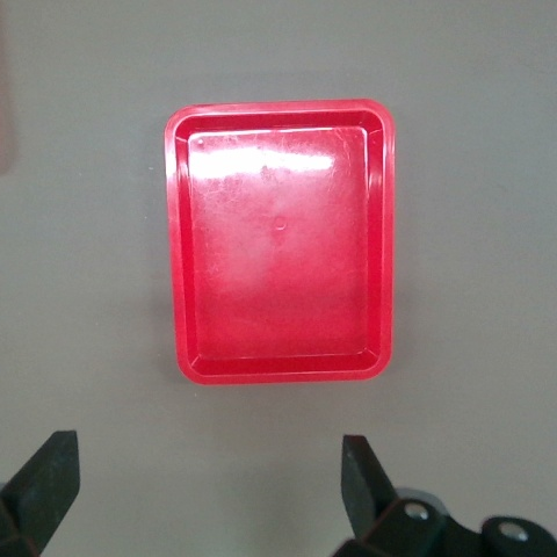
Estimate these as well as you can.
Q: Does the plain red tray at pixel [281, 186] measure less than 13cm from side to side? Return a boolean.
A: false
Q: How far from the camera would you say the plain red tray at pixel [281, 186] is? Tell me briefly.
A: 54.9cm.
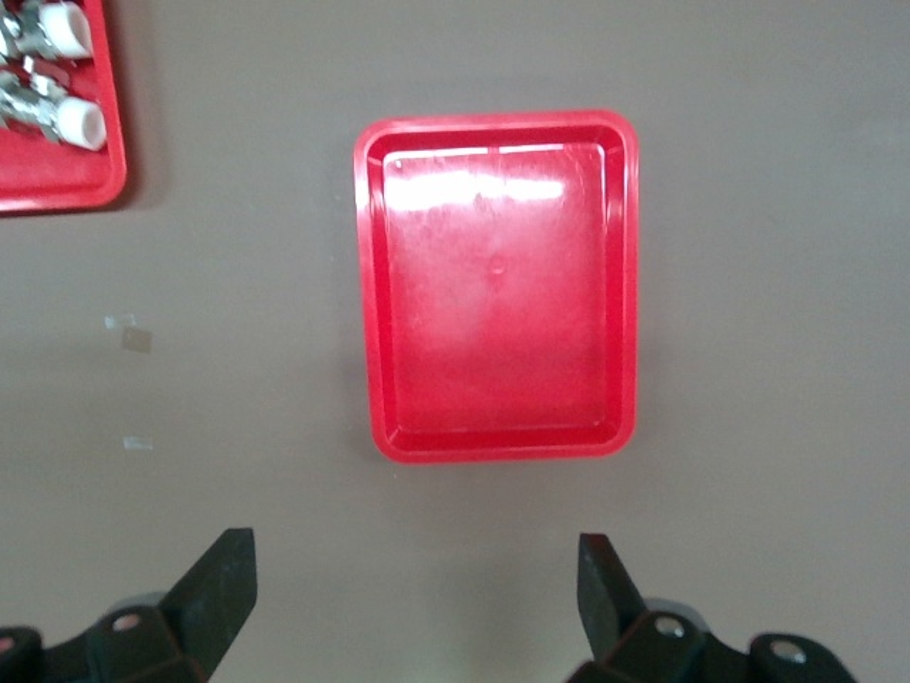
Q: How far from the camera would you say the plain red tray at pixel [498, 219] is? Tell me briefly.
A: 54.6cm.
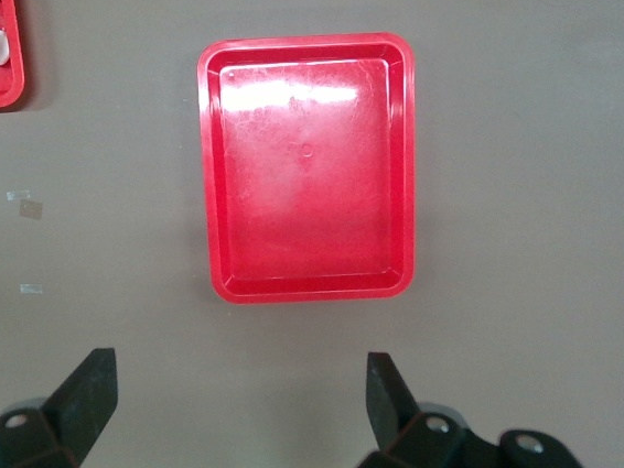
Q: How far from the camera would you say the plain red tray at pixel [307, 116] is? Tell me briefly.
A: 55.4cm.
